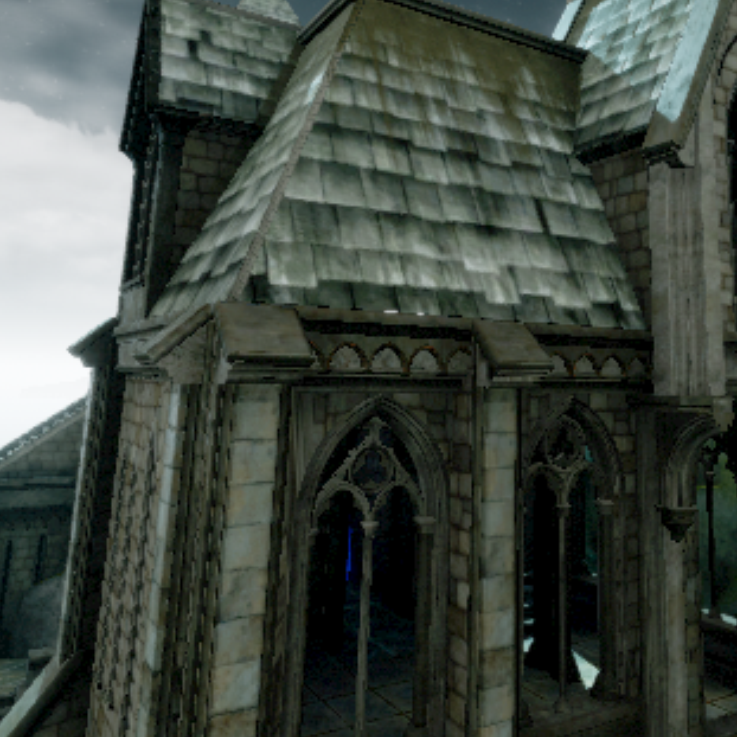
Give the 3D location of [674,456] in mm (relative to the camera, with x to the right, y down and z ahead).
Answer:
(4763, 1313, 11616)

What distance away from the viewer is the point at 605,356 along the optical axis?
1134 centimetres

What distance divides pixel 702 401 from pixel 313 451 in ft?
18.6

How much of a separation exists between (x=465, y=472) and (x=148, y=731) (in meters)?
4.31

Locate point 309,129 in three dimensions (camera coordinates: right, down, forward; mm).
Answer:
(-814, -3430, 10570)

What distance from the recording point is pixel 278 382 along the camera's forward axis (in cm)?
867

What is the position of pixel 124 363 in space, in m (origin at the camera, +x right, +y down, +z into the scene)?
(-4.16, -0.25, 14.40)

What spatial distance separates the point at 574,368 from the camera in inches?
435

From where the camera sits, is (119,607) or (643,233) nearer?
(643,233)

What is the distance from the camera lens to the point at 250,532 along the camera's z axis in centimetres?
873

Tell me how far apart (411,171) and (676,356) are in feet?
16.2

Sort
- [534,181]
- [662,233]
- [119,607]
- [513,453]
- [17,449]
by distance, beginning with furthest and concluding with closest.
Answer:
[17,449]
[119,607]
[534,181]
[662,233]
[513,453]

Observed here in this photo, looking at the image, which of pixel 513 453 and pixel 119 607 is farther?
pixel 119 607

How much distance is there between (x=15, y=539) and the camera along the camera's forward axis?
25.8 metres

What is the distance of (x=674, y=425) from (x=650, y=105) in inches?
206

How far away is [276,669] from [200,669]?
4.00 feet

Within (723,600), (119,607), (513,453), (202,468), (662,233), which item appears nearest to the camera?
(202,468)

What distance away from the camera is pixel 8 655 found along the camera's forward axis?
2581 centimetres

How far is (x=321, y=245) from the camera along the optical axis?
983 cm

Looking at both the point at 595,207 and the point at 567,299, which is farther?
the point at 595,207

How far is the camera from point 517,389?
10572 millimetres

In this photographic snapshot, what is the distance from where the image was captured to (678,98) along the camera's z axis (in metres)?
11.0

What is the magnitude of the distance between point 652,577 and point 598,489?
1526 mm
